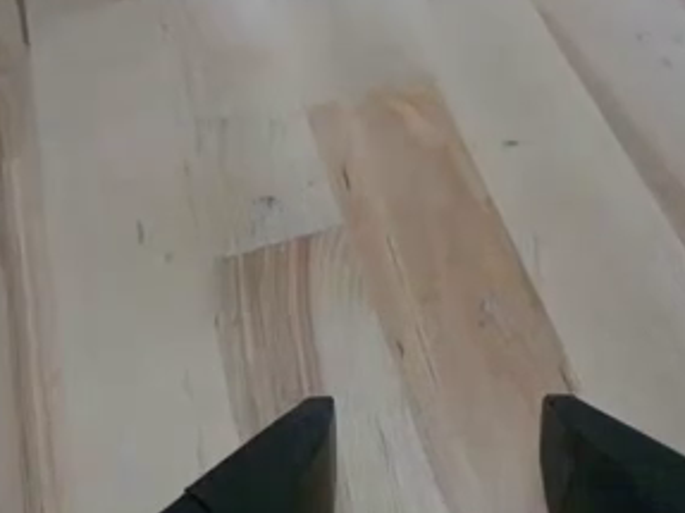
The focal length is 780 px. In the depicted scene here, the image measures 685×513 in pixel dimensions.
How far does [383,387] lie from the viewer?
7.79 inches

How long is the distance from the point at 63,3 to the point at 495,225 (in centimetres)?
18.8

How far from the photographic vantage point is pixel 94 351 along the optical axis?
0.703 ft

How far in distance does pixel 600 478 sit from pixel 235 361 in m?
0.138

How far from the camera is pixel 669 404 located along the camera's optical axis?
7.33 inches

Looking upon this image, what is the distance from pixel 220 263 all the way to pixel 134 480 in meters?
0.065

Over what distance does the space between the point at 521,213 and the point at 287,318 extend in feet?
0.240

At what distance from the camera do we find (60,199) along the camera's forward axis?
245mm

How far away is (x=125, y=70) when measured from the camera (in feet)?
0.897

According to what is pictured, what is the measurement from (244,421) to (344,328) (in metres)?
0.036

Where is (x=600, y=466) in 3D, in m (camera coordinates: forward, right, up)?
(0.082, 0.028, -0.023)

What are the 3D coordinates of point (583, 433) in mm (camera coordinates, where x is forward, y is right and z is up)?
(90, 29, -21)

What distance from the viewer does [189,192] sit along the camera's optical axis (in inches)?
9.47

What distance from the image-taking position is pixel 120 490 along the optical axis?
0.192 meters

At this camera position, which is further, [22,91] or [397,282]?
[22,91]

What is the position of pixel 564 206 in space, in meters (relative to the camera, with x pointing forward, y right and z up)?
(0.221, 0.064, 0.014)

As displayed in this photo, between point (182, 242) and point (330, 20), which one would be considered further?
point (330, 20)

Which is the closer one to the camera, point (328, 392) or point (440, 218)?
point (328, 392)

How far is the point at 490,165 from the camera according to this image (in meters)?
0.232

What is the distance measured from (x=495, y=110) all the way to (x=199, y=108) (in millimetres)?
96

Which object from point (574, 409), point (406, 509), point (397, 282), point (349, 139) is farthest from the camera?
point (349, 139)

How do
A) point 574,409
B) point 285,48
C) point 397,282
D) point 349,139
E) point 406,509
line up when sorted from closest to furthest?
point 574,409
point 406,509
point 397,282
point 349,139
point 285,48

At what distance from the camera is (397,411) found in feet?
0.637
